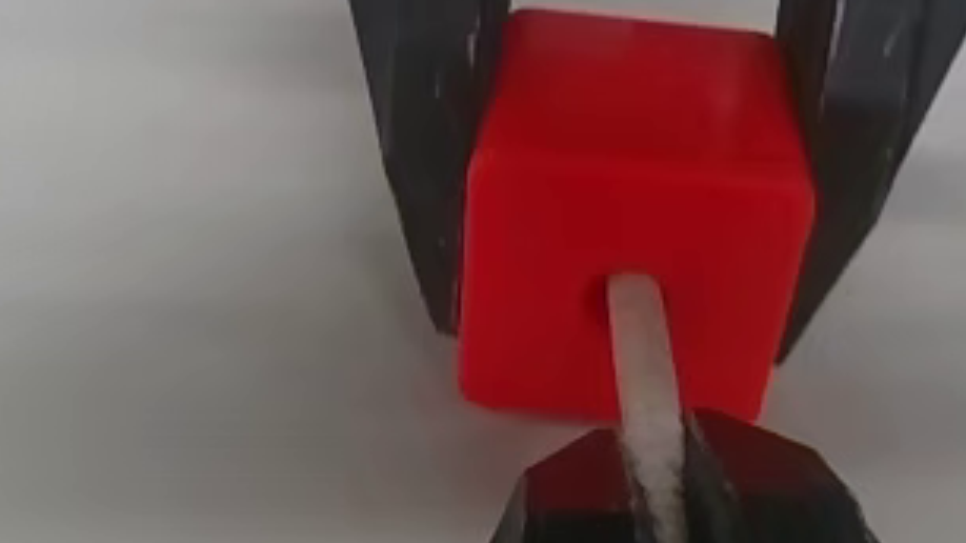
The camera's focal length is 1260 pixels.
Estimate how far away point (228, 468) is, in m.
0.110
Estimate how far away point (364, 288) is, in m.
0.127
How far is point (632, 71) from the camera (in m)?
0.111
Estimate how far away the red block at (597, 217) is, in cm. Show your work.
Actual span: about 2.8 cm
Edge pixels: (467, 202), (805, 242)
Apparent span = sqrt((805 - 467)^2 + (242 - 202)^2) = 340 px
Distance = focal length * actual span / apparent span = 1260 * 2.8 / 340 = 10.4 cm
